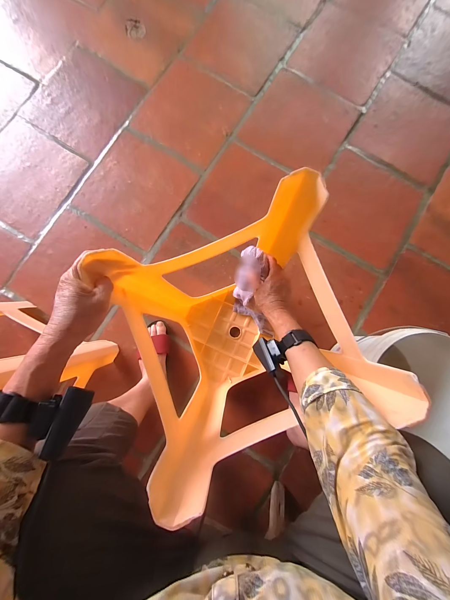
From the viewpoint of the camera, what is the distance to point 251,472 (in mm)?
674

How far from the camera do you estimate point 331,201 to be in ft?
2.612

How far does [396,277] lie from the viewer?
79.6cm

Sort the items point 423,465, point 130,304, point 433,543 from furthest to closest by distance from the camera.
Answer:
point 130,304 → point 423,465 → point 433,543

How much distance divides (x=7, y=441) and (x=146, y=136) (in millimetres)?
932

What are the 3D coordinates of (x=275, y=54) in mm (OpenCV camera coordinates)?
(184, -906, 874)

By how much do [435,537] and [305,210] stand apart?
0.392 meters

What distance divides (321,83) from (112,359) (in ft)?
3.970

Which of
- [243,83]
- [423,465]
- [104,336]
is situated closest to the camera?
[423,465]

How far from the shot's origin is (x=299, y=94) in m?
0.861

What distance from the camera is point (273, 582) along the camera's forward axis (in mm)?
209

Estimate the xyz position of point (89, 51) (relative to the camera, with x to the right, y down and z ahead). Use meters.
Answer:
(-0.504, -0.924, 0.881)

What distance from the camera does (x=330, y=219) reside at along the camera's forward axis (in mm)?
822

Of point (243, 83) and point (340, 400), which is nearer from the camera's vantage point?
point (340, 400)

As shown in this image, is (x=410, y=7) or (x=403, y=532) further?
(x=410, y=7)

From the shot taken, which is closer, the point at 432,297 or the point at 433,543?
the point at 433,543

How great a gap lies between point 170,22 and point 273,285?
45.93 inches

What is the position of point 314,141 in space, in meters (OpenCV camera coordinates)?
(0.319, -0.568, 0.847)

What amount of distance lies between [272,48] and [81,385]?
1.308 metres

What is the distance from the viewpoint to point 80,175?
81.6 centimetres

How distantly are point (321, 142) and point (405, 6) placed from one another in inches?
26.13

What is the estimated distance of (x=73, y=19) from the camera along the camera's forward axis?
0.899 metres

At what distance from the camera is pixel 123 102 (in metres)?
0.860
